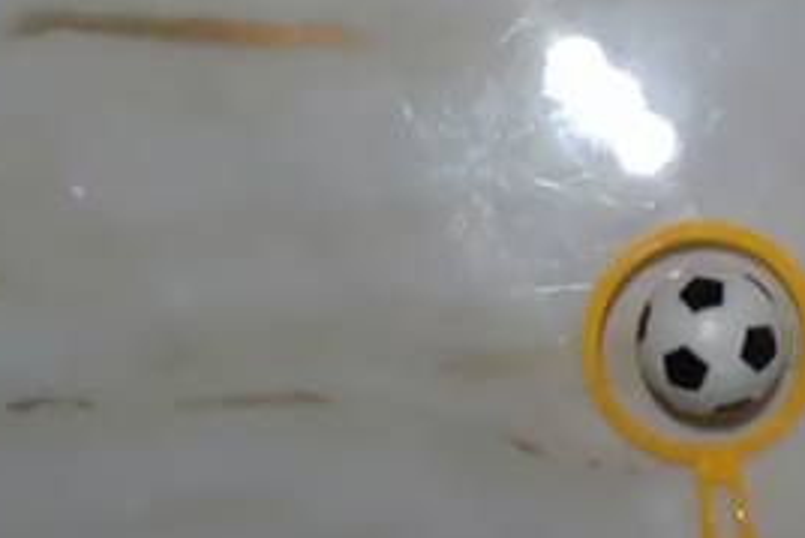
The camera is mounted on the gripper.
How wide is the ball, so I know how far to open the claw in cm? Digits only. Answer: 3.2
Along the viewing direction, how far away is the ball in cm? Digits only. Answer: 30.7
